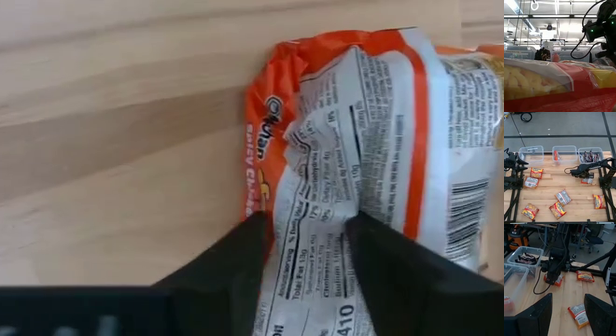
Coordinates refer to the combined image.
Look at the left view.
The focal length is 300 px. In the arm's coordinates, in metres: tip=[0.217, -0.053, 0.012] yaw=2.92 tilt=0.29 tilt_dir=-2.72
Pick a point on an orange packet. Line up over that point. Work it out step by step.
Orange packet: at (377, 160)
Spot straight below the gripper: (311, 221)
Gap right in the picture: about 0.016 m
Gap up in the picture: about 0.024 m
Picture right, in the arm's axes = (cos(yaw), sin(yaw)) = (cos(2.92), sin(2.92)) = (-0.976, 0.220)
Picture up, in the arm's axes = (-sin(yaw), cos(yaw)) = (-0.220, -0.976)
Move = gap right * picture right + gap up * picture up = 0.016 * (-0.976, 0.220) + 0.024 * (-0.220, -0.976) = (-0.021, -0.020) m
New position = tip + move = (0.217, -0.053) + (-0.021, -0.020) = (0.196, -0.073) m
Distance to move = sqrt((-0.021)^2 + (-0.020)^2) = 0.029 m
Lined up before the move (within 0.02 m)? 0.029 >= 0.02, so no
